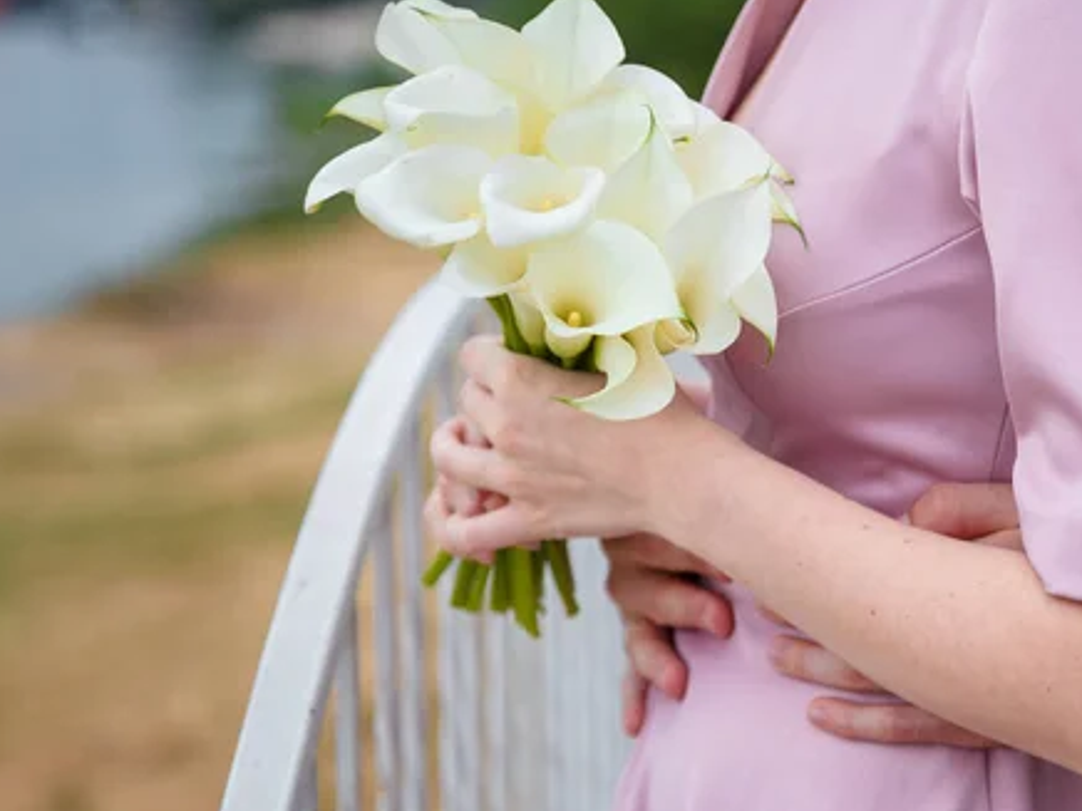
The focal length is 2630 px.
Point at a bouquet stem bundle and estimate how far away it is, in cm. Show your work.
Position in the image: (512, 564)
Edges: (509, 301), (517, 623)
Size in the image = √((517 - 509)² + (623 - 301)²) = 322 px
Actual size ≈ 15.7 cm
Depth = focal length × actual size / size in the image = 2630 × 15.7 / 322 = 128.2 cm
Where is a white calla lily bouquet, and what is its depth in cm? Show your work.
Position in the image: (564, 212)
Edges: (475, 13), (574, 608)
Size in the image = √((574 - 475)² + (608 - 13)²) = 603 px
Actual size ≈ 24.6 cm
Depth = focal length × actual size / size in the image = 2630 × 24.6 / 603 = 107.3 cm
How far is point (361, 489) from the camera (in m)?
1.300
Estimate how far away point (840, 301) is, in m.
1.089
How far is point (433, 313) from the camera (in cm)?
145.0
